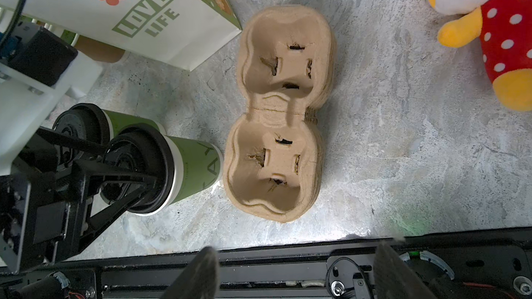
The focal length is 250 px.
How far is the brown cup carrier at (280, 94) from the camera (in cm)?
24.8
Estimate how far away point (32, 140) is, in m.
0.192
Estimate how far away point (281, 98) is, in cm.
26.2
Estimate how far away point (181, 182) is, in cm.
27.8
